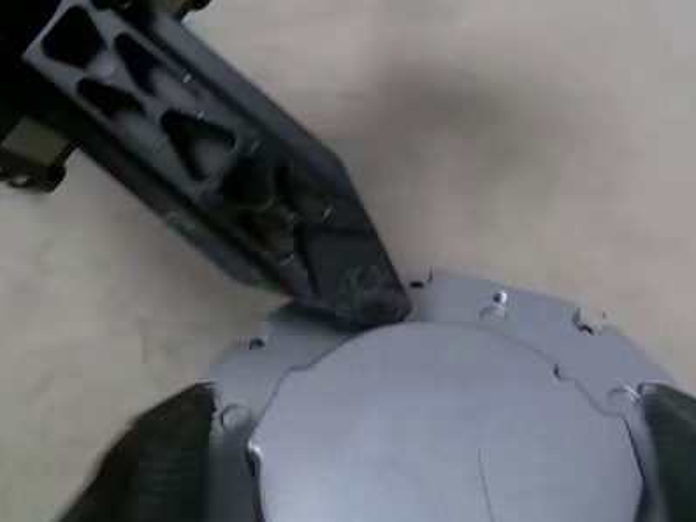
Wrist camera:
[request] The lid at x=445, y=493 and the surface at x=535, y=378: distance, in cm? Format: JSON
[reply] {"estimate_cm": 2.2}
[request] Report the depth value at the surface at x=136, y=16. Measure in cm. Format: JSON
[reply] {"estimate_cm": 10.4}
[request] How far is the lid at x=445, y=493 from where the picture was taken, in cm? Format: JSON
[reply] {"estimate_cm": 8.6}
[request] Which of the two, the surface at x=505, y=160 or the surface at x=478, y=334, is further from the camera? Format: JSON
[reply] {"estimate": "surface at x=505, y=160"}
